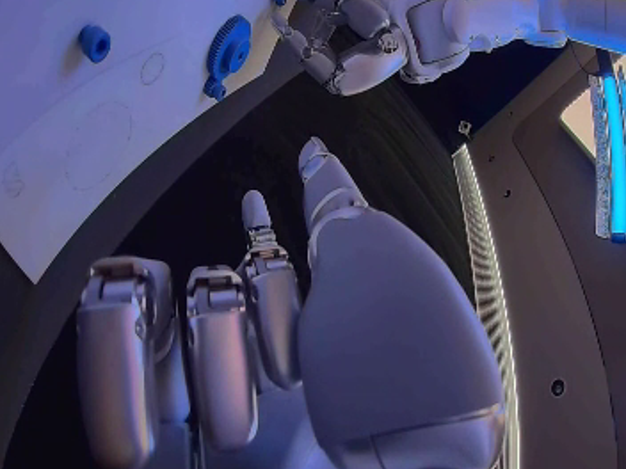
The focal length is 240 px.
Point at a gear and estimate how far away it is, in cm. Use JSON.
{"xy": [226, 50], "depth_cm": 20.9}
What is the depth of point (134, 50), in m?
0.114
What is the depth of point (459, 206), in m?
2.281
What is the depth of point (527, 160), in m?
1.909
